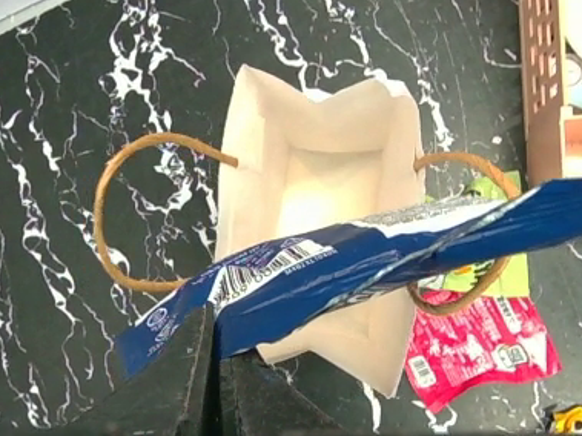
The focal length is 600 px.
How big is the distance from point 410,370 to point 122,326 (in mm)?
240

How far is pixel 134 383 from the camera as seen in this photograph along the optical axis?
9.1cm

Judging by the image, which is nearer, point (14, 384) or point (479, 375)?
point (479, 375)

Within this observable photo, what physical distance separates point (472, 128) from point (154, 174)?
25.6 cm

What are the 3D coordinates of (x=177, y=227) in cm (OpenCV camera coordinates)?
(-9.6, 0.8, 50.3)

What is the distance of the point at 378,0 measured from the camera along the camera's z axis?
0.491 meters

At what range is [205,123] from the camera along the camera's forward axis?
505mm

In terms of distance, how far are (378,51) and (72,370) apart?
0.372 metres

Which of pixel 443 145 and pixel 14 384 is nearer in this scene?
pixel 443 145

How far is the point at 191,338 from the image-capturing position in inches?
4.53

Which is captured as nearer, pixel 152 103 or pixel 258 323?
pixel 258 323

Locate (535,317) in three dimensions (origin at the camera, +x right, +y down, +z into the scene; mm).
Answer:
(175, 72, 452)

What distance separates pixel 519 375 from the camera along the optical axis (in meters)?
0.448

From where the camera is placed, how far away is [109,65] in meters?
0.520

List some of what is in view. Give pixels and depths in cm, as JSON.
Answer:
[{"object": "crisp bag", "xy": [387, 255], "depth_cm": 11.9}]

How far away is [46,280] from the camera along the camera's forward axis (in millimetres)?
518

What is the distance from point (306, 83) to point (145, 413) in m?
0.438

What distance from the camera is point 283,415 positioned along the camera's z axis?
3.17 inches
